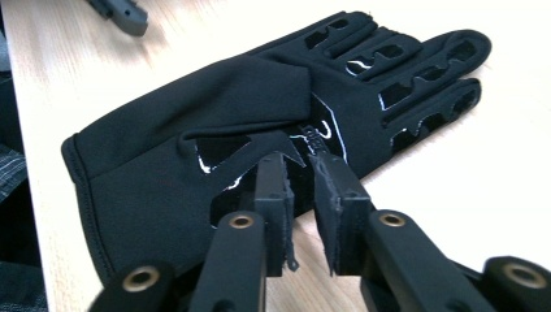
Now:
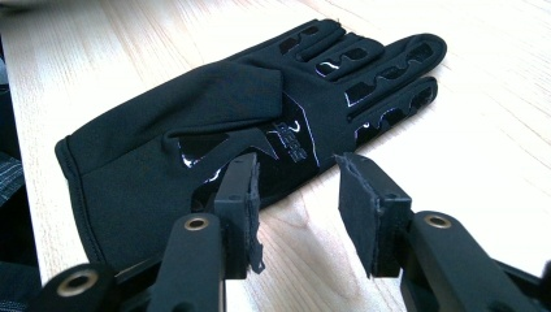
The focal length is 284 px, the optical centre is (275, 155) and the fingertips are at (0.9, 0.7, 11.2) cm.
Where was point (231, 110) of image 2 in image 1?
[254, 110]
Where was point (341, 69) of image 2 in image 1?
[374, 68]
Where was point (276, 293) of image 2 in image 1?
out of view
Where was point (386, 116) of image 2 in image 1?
[425, 121]
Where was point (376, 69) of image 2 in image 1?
[413, 68]
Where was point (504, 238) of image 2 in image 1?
out of view
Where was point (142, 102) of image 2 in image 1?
[155, 98]
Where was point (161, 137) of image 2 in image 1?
[177, 138]
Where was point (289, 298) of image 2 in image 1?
out of view
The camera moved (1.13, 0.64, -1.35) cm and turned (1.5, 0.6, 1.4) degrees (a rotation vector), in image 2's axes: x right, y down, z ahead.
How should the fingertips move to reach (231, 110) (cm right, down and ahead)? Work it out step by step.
In image 1: (254, 110)
Lens distortion: small
Corrected for the turn = (254, 110) rotated by (-1.5, -0.6, -1.4) degrees = (250, 118)
Disparity in x = 250 - 231 = 19 px
Pixels from centre = 250 - 275 = -25 px
Depth = (focal length * move right - pixels from centre * move ahead) / disparity = (284 * 1.13 - (-25) * (-1.35)) / 19 = (320.92 - 33.75) / 19 = 287.17 / 19 = 15.1 cm
Right of the camera = (x - centre x) * depth / focal length = (231 - 275) * 15.1 / 284 = -2.3 cm
Down from the camera = (y - centre y) * depth / focal length = (110 - 155) * 15.1 / 284 = -2.4 cm
Offset = (right, down, depth) - fingertips = (-2.3, -2.4, 15.1) - (0.9, 0.7, 11.2) = (-3.2, -3.1, 3.9) cm
Between the fingers? no
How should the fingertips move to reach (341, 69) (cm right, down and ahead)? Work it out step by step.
In image 1: (374, 68)
Lens distortion: small
Corrected for the turn = (374, 68) rotated by (-1.5, -0.6, -1.4) degrees = (368, 74)
Disparity in x = 368 - 341 = 27 px
Pixels from centre = 368 - 275 = 93 px
Depth = (focal length * move right - pixels from centre * move ahead) / disparity = (284 * 1.13 - 93 * (-1.35)) / 27 = (320.92 - (-125.55)) / 27 = 446.47 / 27 = 16.5 cm
Right of the camera = (x - centre x) * depth / focal length = (341 - 275) * 16.5 / 284 = 3.8 cm
Down from the camera = (y - centre y) * depth / focal length = (69 - 155) * 16.5 / 284 = -5.0 cm
Offset = (right, down, depth) - fingertips = (3.8, -5.0, 16.5) - (0.9, 0.7, 11.2) = (2.9, -5.7, 5.3) cm
Between the fingers? no
